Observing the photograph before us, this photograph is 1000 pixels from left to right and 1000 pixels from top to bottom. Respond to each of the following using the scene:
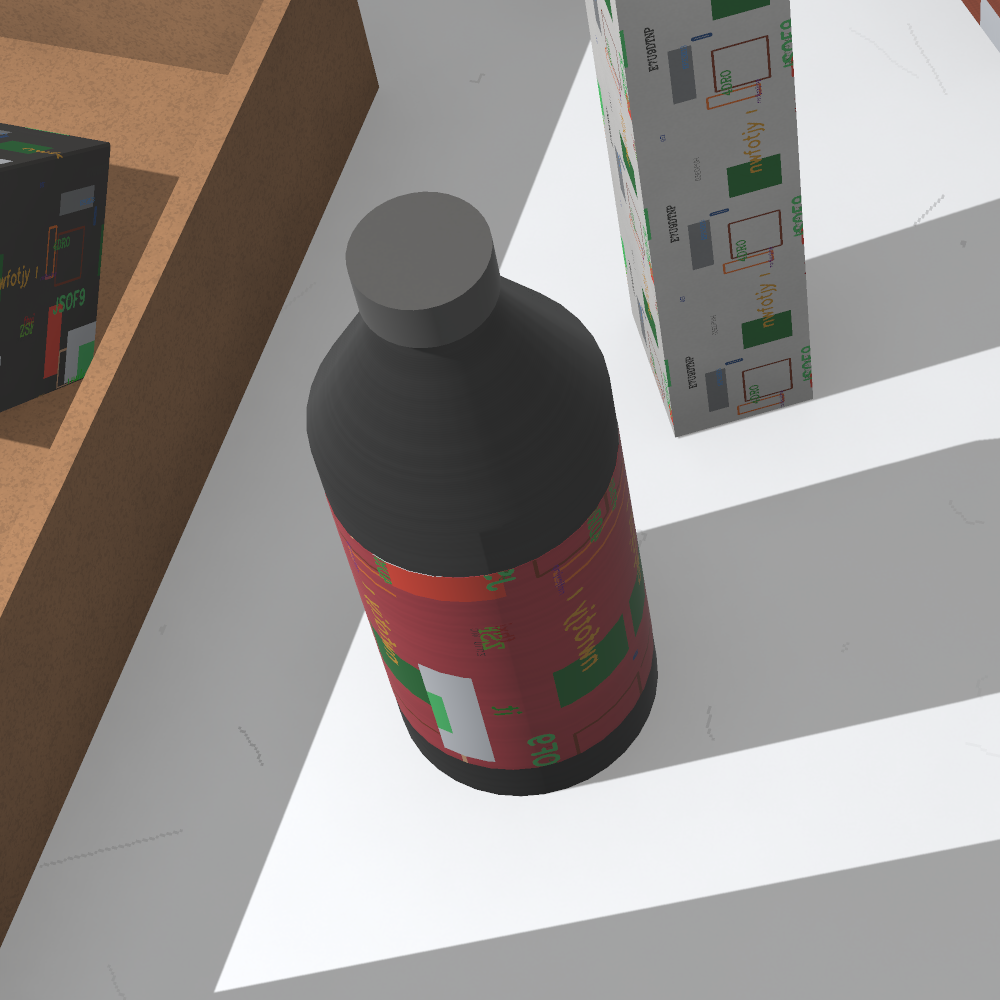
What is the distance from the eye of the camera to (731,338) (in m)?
0.701

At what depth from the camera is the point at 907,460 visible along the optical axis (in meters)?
0.719

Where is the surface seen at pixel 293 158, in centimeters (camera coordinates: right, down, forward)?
(-5.8, -9.5, 75.9)

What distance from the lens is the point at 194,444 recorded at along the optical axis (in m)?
0.732

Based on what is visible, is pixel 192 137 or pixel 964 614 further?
pixel 192 137

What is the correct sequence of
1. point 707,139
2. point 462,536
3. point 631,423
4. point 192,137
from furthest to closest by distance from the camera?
point 192,137
point 631,423
point 707,139
point 462,536

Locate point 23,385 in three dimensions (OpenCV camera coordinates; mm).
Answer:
(-127, -31, 725)

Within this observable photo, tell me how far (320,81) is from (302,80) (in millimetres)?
14

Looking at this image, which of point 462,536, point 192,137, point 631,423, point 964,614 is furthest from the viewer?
point 192,137

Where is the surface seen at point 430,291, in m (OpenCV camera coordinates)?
(-0.014, -0.042, 0.542)

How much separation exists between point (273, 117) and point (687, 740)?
0.205 m

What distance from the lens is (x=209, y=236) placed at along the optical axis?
0.714m

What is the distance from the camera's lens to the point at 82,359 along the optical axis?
0.757 meters

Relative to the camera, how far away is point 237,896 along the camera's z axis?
26.64 inches

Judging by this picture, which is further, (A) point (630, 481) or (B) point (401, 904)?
(A) point (630, 481)

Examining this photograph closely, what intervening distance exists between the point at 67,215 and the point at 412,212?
0.203 metres

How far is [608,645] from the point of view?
64.0cm

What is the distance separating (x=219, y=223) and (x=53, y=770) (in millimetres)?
150

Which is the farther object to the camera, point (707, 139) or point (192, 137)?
point (192, 137)

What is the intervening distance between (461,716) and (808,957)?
0.101 metres

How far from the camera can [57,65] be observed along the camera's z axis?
32.73 inches

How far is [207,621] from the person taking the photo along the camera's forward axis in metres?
0.721

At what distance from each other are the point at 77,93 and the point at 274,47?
0.379ft
